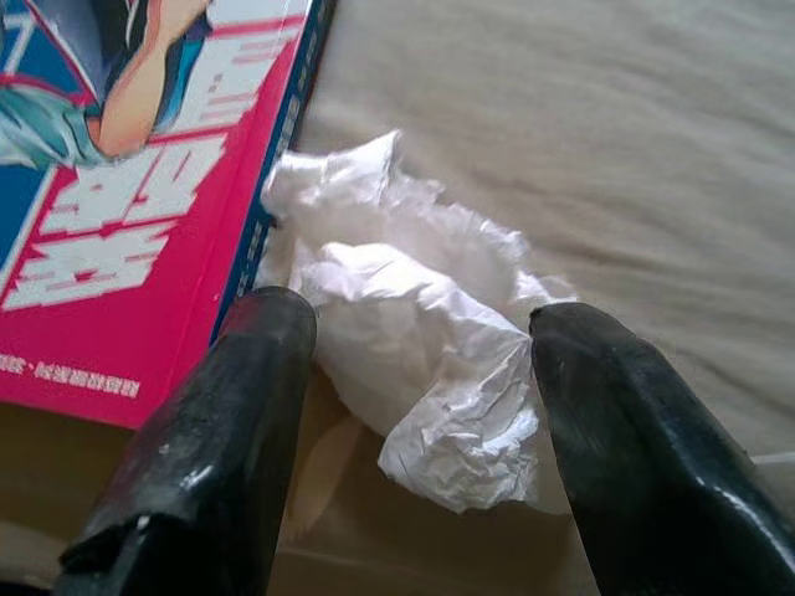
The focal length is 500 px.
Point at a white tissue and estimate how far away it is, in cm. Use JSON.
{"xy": [424, 291], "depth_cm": 9.6}
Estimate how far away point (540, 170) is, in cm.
13.4
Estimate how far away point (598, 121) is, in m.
0.141
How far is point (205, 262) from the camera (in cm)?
10.7
